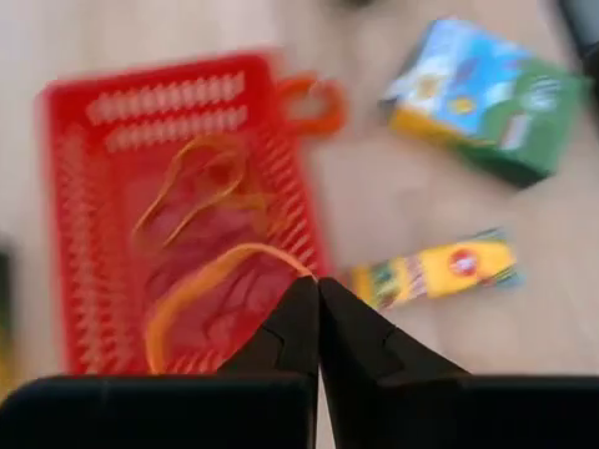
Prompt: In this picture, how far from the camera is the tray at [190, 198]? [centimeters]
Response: 23.3 cm

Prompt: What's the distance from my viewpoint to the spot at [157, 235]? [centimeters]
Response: 22.5 cm

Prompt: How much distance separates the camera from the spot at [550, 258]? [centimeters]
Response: 25.1 cm

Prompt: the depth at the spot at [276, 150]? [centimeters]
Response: 21.0 cm

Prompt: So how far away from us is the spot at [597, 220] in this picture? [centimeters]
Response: 26.1 cm

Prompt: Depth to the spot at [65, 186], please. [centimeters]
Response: 18.1 cm

